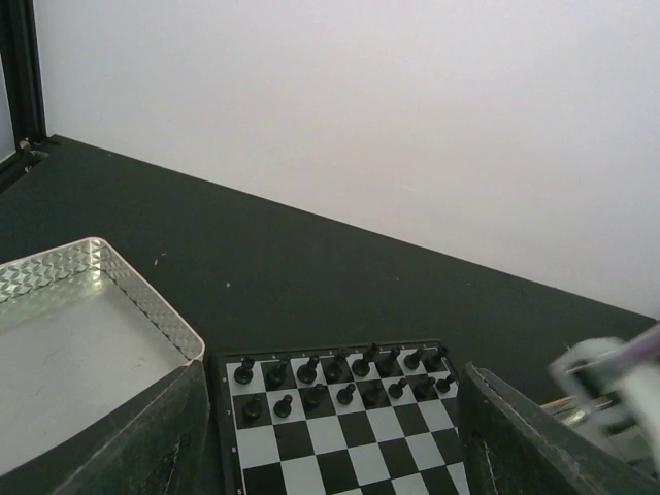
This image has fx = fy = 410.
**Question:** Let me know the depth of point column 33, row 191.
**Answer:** approx. 48.0 centimetres

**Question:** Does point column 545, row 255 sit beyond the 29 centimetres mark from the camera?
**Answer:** yes

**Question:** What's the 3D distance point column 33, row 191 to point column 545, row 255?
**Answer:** approx. 78.3 centimetres

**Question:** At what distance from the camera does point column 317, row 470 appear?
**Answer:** approx. 33.5 centimetres

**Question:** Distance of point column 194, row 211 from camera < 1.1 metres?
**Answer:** yes

